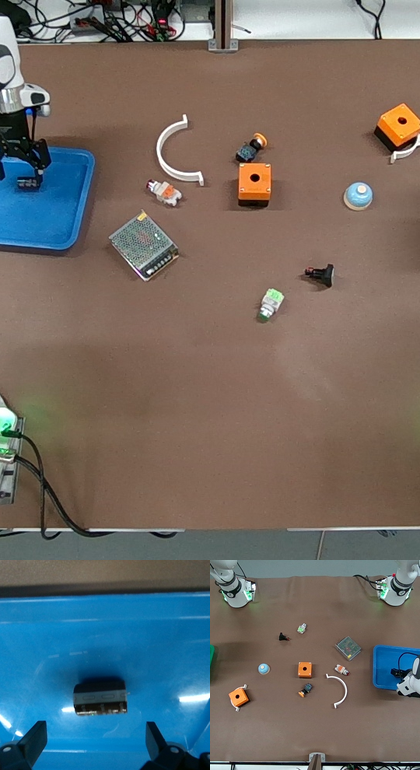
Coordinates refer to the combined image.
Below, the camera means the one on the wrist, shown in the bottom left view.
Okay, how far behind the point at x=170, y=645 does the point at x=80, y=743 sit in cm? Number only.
10.8
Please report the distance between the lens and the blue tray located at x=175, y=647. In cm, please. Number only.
13.7
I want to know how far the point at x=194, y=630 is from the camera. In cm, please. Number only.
12.7
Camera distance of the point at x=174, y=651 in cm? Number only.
14.0
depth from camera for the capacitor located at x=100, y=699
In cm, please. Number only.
14.1
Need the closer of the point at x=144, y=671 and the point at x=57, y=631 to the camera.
point at x=57, y=631
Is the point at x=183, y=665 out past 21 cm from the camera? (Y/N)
N
